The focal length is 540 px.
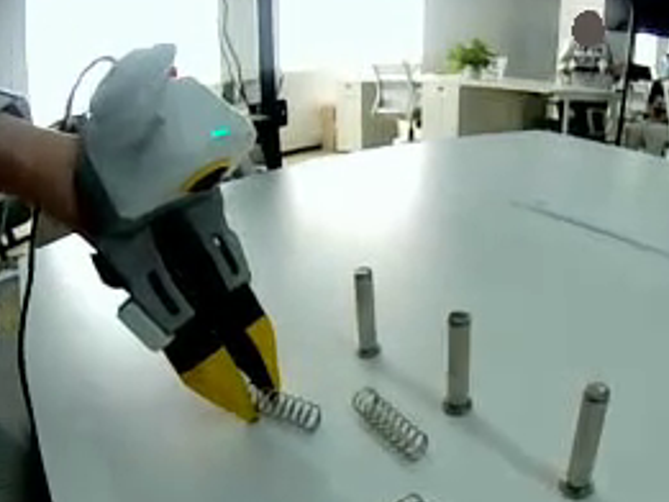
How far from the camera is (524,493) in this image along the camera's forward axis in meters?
0.222

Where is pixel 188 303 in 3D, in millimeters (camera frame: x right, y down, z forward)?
(-82, 25, 297)

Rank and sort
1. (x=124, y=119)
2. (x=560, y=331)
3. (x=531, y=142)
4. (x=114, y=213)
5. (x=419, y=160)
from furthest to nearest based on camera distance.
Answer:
(x=531, y=142)
(x=419, y=160)
(x=560, y=331)
(x=114, y=213)
(x=124, y=119)

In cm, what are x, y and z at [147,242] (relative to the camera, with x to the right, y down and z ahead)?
(-9.9, -1.0, 27.7)

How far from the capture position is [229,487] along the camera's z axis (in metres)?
0.251

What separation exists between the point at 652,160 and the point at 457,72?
3314 millimetres

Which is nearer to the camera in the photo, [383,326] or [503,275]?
[383,326]

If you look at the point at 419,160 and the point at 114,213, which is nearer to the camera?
the point at 114,213

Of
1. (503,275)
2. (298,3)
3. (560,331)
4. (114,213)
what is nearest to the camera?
(114,213)

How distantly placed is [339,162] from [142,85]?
757 millimetres

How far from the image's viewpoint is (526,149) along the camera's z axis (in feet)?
3.369

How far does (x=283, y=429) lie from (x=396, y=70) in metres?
4.626

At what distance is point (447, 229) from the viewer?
58.3 cm

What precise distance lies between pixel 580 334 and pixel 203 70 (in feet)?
13.788

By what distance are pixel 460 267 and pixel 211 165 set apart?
0.289 m

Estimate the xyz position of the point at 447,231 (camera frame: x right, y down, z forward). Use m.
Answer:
(0.118, -0.022, 0.571)

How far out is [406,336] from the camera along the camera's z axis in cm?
37.0

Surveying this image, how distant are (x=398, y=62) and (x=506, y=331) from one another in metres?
4.732

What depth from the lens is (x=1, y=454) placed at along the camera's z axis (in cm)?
30.0

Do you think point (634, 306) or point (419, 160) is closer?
point (634, 306)

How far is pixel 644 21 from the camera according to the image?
2698 millimetres

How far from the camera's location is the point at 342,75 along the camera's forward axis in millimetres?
4646

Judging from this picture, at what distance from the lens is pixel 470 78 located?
12.280ft
